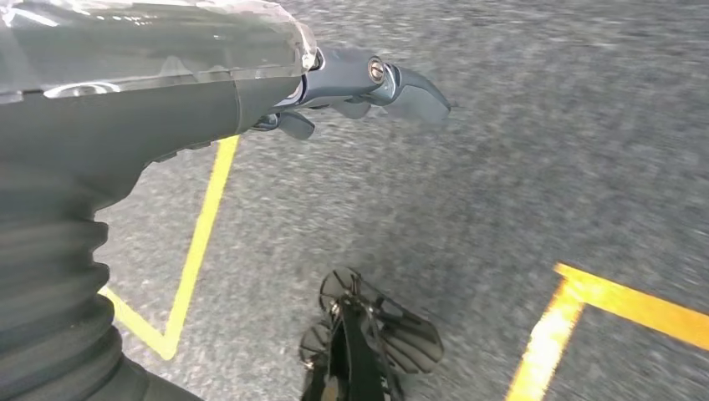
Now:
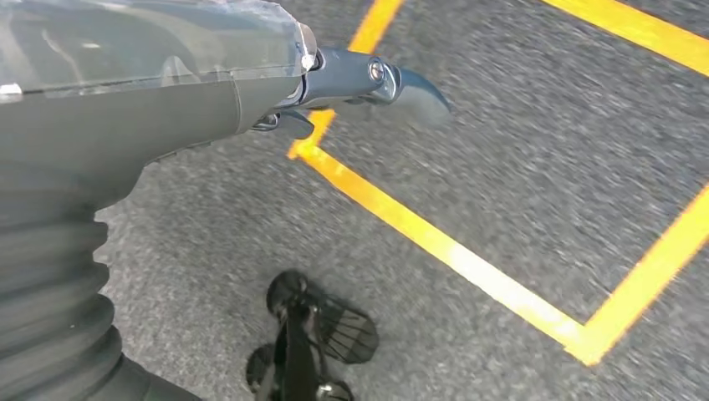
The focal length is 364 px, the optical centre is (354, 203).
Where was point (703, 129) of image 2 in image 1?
out of view
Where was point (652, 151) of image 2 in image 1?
out of view
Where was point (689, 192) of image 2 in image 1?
out of view
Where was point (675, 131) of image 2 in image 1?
out of view
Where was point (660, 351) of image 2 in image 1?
out of view
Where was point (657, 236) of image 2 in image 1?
out of view
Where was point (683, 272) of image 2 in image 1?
out of view
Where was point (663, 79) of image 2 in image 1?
out of view
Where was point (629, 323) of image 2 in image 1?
out of view
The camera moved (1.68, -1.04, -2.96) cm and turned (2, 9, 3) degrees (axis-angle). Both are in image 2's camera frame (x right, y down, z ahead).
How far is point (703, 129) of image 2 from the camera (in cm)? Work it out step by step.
In image 1: out of view, so can't triangulate
Depth: about 46.9 cm
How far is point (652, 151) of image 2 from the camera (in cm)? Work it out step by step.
In image 1: out of view, so can't triangulate
Depth: about 48.5 cm
